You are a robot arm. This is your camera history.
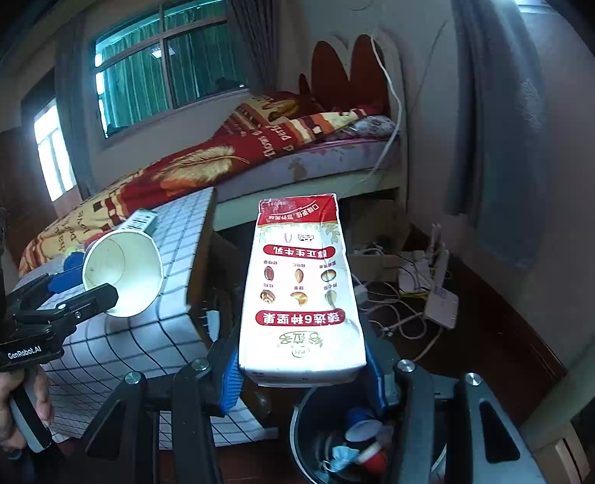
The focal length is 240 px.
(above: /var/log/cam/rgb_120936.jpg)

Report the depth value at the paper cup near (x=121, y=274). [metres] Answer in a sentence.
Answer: The paper cup near (x=121, y=274) appears at a camera distance of 0.145m.
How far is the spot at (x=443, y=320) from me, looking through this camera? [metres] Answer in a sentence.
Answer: The spot at (x=443, y=320) is at a depth of 0.580m.
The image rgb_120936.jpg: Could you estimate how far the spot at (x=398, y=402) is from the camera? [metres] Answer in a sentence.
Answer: The image puts the spot at (x=398, y=402) at a depth of 0.058m.
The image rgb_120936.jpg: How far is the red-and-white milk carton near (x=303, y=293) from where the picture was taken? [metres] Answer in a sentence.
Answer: The camera is separated from the red-and-white milk carton near (x=303, y=293) by 0.105m.
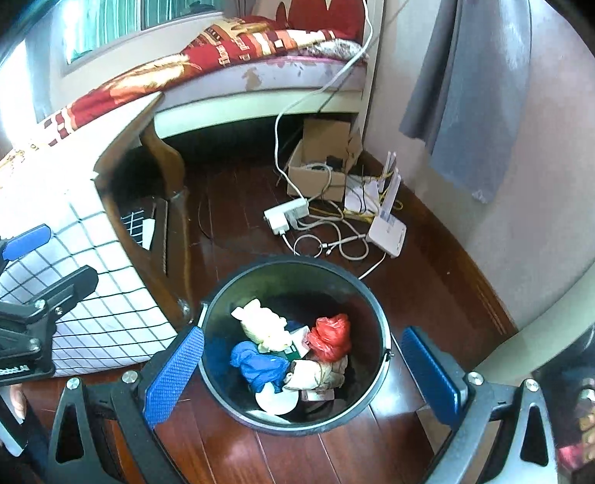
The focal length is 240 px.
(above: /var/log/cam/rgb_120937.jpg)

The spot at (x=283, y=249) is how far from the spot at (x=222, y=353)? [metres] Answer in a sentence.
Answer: Measured point to point, the spot at (x=222, y=353) and the spot at (x=283, y=249) are 0.397m apart.
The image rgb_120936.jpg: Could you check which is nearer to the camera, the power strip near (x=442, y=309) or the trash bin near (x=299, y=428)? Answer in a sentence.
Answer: Checking the power strip near (x=442, y=309) against the trash bin near (x=299, y=428), the one with less depth is the trash bin.
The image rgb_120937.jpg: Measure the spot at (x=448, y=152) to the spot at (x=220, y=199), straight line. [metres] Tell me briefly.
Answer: Straight-line distance, the spot at (x=448, y=152) to the spot at (x=220, y=199): 0.738m.
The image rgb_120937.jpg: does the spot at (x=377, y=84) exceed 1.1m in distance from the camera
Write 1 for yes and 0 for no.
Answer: 0
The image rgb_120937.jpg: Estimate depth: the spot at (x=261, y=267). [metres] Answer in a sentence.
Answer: The estimated depth of the spot at (x=261, y=267) from the camera is 0.332m.
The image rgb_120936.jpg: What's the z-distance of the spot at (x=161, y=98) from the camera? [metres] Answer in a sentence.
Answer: The spot at (x=161, y=98) sits 1.644m from the camera.
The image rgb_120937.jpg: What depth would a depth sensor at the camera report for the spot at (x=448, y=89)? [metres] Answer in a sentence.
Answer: The spot at (x=448, y=89) sits 0.353m from the camera.
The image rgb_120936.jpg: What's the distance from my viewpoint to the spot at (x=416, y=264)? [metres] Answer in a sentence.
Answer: The camera sees the spot at (x=416, y=264) at a depth of 0.811m.
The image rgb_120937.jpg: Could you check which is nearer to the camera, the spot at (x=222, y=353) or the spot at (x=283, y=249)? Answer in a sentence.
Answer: Between the spot at (x=222, y=353) and the spot at (x=283, y=249), the lens is nearest to the spot at (x=222, y=353).
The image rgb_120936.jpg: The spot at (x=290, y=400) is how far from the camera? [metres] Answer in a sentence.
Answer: The range from the camera to the spot at (x=290, y=400) is 0.507m.
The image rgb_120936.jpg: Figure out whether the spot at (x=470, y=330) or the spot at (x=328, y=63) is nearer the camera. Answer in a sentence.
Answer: Of the spot at (x=328, y=63) and the spot at (x=470, y=330), the shallower in depth is the spot at (x=470, y=330).
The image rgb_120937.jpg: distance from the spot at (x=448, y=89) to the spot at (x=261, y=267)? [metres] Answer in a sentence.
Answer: The straight-line distance between the spot at (x=448, y=89) and the spot at (x=261, y=267) is 0.525m.
